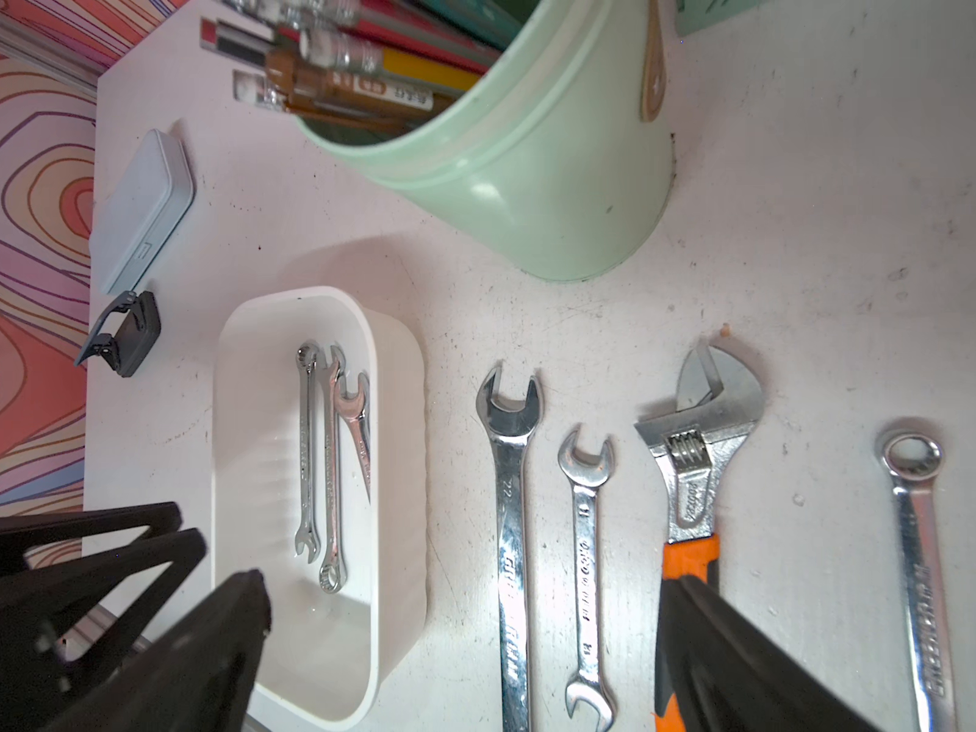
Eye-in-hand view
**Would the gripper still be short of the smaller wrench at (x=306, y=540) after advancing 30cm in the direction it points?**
no

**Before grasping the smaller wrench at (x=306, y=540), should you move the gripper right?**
no

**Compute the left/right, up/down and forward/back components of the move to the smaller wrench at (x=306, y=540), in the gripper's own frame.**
14.1cm left, 18.6cm down, 18.2cm forward

